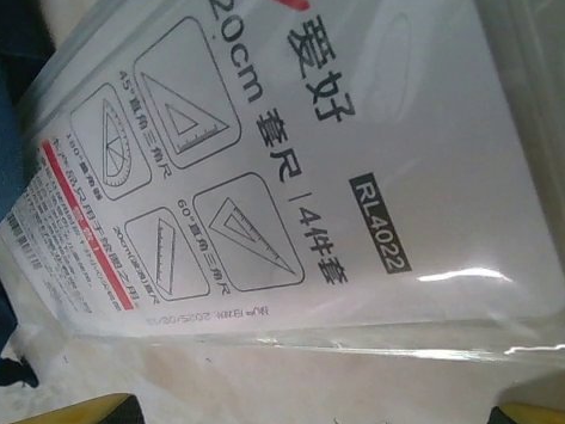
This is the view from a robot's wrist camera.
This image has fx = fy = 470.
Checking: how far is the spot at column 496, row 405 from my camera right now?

Roughly 8.1cm from the viewpoint.

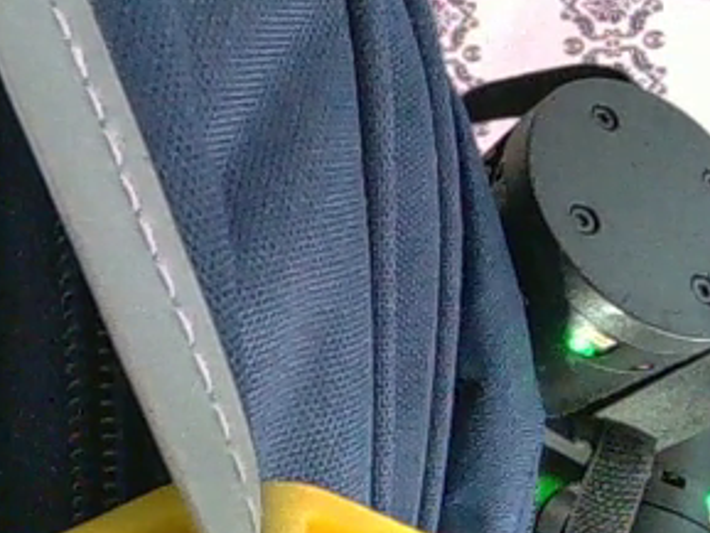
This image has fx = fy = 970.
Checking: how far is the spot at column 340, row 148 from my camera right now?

Roughly 11.7cm from the viewpoint.

